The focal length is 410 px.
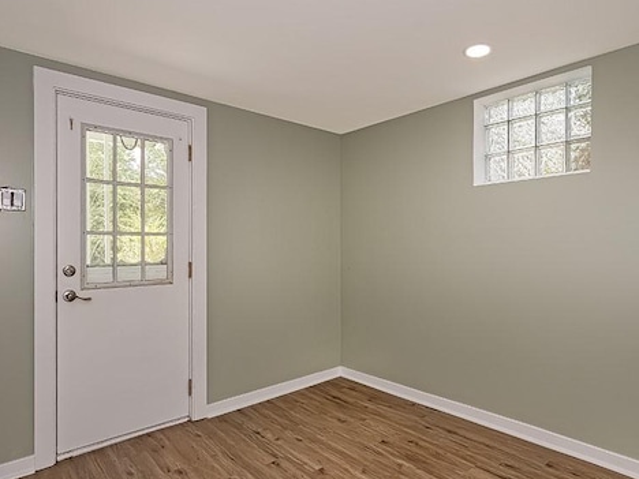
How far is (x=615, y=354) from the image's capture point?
218 cm

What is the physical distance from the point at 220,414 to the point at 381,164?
252 centimetres

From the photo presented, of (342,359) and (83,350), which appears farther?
(342,359)

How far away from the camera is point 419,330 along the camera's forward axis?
335cm

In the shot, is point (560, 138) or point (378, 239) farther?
point (378, 239)

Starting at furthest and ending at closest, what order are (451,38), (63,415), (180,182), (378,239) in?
(378,239) → (180,182) → (63,415) → (451,38)

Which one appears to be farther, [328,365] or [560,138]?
[328,365]

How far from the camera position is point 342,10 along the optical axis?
204 centimetres

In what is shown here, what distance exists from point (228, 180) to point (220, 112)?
1.72 feet

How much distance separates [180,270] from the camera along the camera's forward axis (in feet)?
10.4

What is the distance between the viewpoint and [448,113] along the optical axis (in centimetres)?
318

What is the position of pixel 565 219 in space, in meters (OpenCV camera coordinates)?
(1.57, -0.13, 2.45)

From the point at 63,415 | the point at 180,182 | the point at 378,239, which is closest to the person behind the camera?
the point at 63,415

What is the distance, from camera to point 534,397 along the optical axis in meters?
2.55

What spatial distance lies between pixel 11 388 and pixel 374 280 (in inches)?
104

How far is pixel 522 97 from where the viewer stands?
282 centimetres

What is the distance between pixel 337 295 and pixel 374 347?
67 cm

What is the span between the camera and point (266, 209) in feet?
11.9

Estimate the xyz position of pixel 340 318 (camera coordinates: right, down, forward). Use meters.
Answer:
(0.23, 0.82, 4.13)

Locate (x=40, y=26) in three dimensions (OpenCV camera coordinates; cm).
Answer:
(-140, -107, 235)

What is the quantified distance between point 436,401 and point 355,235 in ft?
5.59

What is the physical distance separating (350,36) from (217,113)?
1.47 meters

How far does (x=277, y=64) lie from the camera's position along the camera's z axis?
8.71 ft
